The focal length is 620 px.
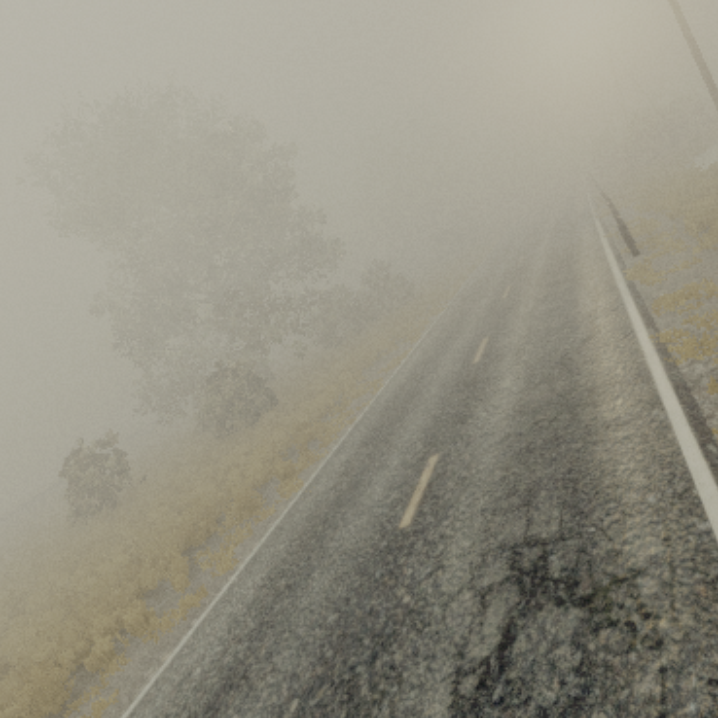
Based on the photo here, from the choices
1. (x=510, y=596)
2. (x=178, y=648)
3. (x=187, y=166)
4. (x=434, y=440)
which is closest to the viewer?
(x=510, y=596)

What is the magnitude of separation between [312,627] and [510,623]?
2.66 m

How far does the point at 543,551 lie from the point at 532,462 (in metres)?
2.18

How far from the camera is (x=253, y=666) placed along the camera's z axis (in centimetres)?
736

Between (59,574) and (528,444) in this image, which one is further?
(59,574)

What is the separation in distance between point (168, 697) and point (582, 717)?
539 cm

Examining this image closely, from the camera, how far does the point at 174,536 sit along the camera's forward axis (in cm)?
1456

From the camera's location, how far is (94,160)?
31.9 meters

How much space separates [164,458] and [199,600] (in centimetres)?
2123

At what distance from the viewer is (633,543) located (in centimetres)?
604

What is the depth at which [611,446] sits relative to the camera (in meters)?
8.00

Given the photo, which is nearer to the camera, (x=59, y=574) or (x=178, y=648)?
(x=178, y=648)

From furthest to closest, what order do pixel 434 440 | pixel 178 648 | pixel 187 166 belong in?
pixel 187 166 > pixel 434 440 > pixel 178 648

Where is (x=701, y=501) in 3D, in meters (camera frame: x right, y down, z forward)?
(3.18, 1.30, 6.19)

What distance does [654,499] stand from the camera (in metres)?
6.55

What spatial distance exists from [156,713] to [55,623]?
23.6 feet

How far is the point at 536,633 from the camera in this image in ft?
18.1

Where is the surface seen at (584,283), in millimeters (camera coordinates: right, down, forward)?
(6253, -2185, 17809)

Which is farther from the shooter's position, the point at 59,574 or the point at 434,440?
the point at 59,574

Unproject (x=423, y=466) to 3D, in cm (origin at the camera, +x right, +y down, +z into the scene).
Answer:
(102, 174, 1057)

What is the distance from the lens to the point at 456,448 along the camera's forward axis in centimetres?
1054
